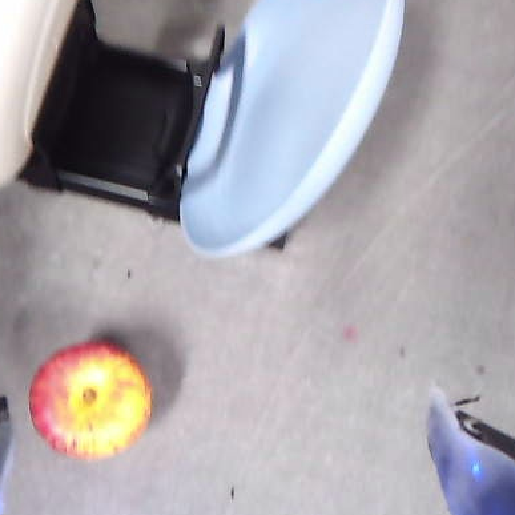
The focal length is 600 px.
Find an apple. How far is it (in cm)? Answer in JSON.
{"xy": [89, 393], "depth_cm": 34.9}
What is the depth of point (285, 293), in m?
0.419
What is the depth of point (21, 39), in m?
0.272
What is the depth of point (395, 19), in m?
0.267
